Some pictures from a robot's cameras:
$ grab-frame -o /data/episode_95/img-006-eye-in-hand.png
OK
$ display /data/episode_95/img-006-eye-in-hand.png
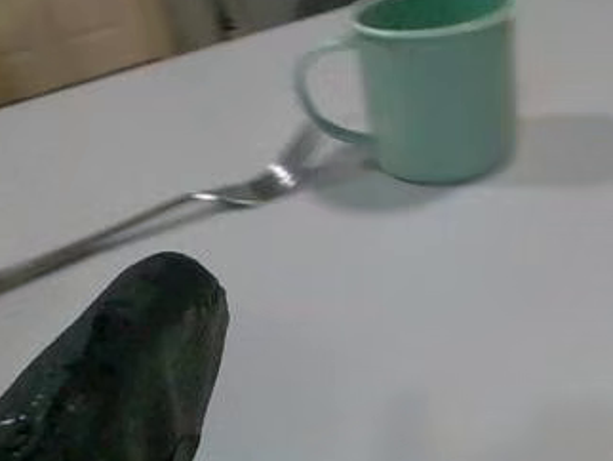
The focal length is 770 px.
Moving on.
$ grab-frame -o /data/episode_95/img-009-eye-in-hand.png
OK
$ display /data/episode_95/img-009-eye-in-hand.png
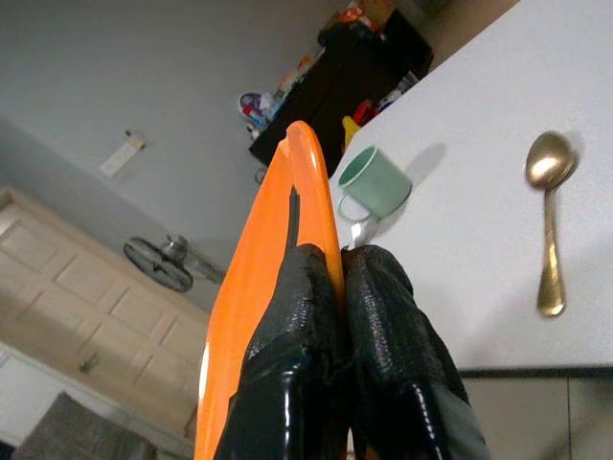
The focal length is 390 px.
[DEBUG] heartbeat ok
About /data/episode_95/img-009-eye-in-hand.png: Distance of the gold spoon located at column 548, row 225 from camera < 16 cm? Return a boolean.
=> false
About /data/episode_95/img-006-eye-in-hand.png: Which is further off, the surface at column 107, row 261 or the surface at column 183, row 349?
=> surface at column 107, row 261
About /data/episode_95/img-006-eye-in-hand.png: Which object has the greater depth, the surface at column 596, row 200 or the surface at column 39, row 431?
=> surface at column 596, row 200
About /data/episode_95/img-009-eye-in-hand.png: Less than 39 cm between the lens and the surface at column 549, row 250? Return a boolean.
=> true
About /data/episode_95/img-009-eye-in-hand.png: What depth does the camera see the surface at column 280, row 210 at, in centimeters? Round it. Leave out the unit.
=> 20
